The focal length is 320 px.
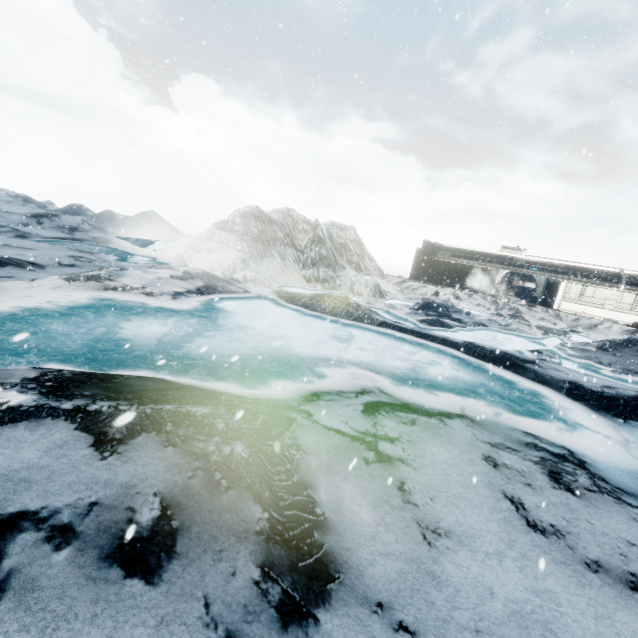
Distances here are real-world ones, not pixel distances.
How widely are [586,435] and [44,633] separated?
9.91 meters

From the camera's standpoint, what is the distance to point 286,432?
16.2 ft

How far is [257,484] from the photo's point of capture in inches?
138

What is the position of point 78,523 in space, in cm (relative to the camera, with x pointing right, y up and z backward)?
(-199, -169, -263)

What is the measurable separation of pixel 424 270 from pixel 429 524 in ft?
113

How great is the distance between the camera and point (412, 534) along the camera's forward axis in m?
3.71

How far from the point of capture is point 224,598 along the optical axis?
2.47m

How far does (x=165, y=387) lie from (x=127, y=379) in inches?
25.4

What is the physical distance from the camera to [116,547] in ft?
8.43

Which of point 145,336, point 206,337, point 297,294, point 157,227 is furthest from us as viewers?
point 157,227

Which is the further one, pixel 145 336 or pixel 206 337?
pixel 206 337

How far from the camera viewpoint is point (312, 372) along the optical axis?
8.49m

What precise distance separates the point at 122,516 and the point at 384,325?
12.9 metres

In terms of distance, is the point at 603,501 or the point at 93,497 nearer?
the point at 93,497

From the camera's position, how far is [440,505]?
13.7ft

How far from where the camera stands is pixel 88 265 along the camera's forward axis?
1571cm

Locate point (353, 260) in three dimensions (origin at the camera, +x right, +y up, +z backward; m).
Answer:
(3.10, 5.26, -28.80)

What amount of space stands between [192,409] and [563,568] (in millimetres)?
4631

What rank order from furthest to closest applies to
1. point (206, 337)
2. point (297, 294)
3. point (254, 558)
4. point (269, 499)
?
point (297, 294) → point (206, 337) → point (269, 499) → point (254, 558)

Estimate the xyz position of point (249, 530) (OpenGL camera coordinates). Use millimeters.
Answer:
(-663, -2026, -3051)

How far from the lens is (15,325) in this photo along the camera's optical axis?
8406 millimetres

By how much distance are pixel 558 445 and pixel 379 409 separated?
3.89 m
